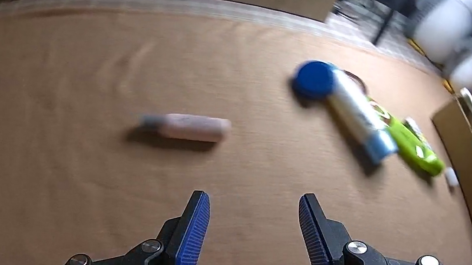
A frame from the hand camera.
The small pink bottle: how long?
7.5 cm
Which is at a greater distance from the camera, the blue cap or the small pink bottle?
the blue cap
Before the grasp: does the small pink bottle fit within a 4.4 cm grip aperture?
yes
